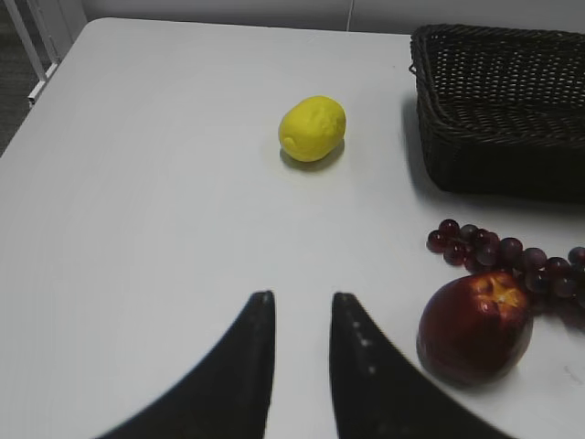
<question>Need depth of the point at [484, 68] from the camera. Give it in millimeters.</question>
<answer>510mm</answer>
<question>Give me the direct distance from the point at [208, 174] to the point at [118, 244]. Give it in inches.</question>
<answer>4.3in</answer>
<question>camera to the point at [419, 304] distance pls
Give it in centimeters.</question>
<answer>36.3cm</answer>
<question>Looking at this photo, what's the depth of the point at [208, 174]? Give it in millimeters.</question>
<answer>450mm</answer>
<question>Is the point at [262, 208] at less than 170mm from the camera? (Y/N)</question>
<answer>N</answer>
